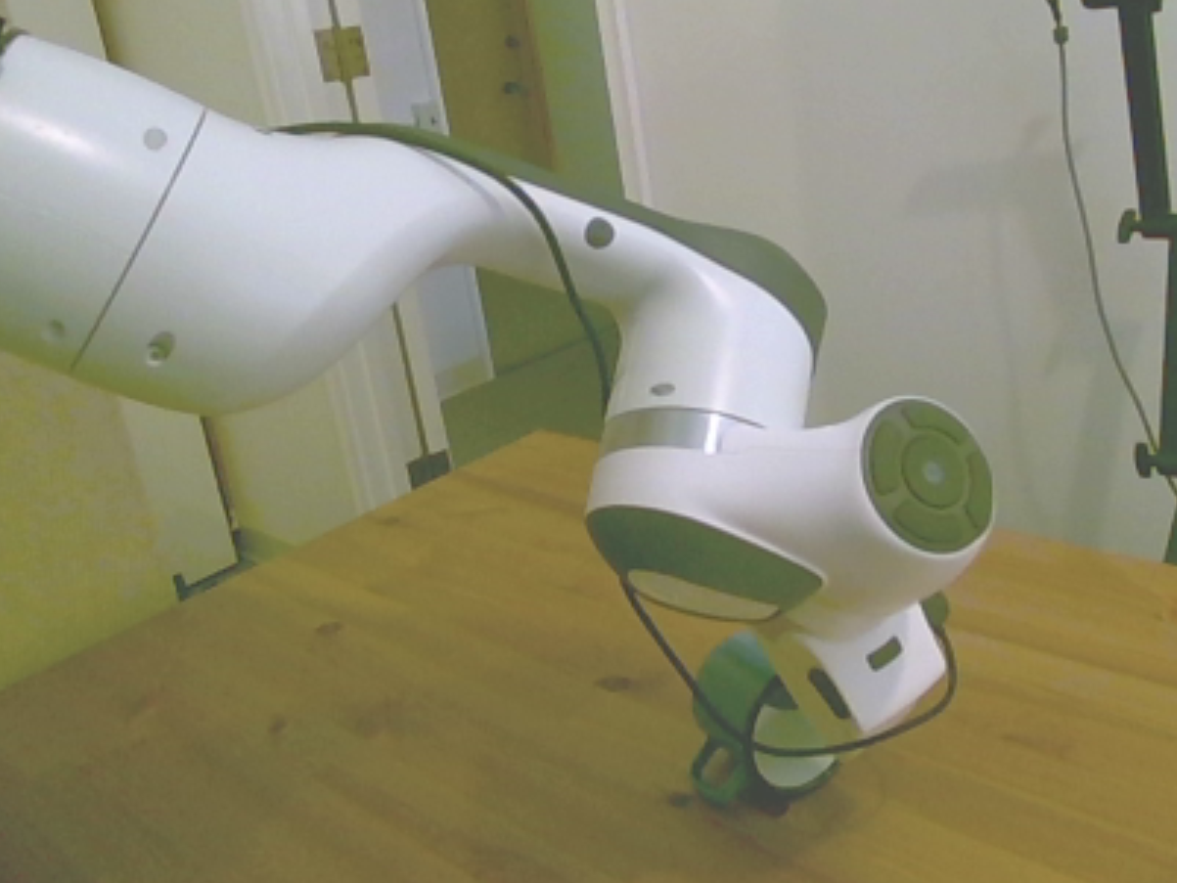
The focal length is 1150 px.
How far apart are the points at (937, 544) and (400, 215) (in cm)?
25.4
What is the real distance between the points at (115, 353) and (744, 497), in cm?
24.6
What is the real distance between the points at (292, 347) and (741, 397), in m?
0.197
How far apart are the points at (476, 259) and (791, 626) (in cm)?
24.3
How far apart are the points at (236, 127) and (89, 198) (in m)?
0.063
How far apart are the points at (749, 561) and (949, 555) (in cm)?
8.4
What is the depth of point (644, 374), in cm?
53.1
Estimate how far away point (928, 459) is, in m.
0.491
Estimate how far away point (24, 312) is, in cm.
37.1
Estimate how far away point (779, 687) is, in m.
0.713
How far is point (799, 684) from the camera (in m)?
0.664
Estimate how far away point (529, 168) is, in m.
0.506
